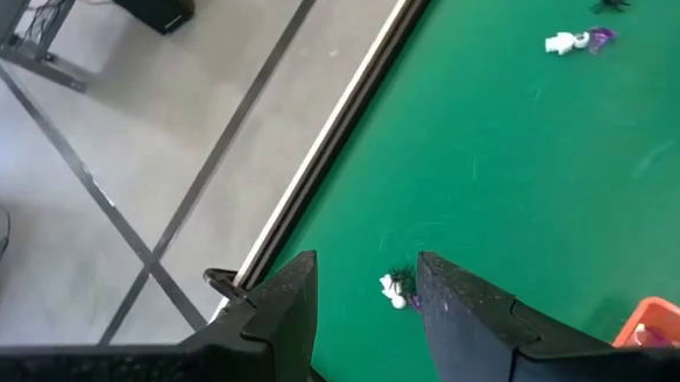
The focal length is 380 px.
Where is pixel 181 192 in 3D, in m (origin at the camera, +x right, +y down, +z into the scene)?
(-0.770, 0.009, 1.806)

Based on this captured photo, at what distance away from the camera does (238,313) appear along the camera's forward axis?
6.7 centimetres

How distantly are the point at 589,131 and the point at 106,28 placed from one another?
2940 mm

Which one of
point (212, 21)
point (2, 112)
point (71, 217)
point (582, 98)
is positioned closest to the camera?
point (582, 98)

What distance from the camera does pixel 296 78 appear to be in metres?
1.622

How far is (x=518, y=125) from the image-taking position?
375mm

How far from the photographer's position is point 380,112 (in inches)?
17.62

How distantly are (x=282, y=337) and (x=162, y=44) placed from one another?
8.098 ft

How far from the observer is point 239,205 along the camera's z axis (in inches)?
63.19

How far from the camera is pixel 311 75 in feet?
5.210

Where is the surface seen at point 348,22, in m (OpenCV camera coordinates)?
(0.034, -0.690, 1.564)

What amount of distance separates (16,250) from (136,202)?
117.7 cm

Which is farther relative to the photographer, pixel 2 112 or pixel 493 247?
pixel 2 112

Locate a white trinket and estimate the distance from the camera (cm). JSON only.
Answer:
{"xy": [395, 291], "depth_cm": 37.9}

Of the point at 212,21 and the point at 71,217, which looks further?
the point at 71,217

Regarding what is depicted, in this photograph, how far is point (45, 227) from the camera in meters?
2.295

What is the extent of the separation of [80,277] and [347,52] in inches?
72.76

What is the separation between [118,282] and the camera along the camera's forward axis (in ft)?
6.110
